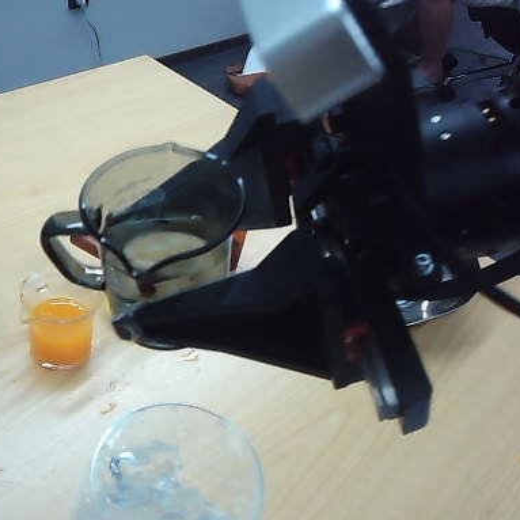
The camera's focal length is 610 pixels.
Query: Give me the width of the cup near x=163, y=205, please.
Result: 7.9 centimetres
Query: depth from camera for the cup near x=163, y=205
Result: 24.3 centimetres
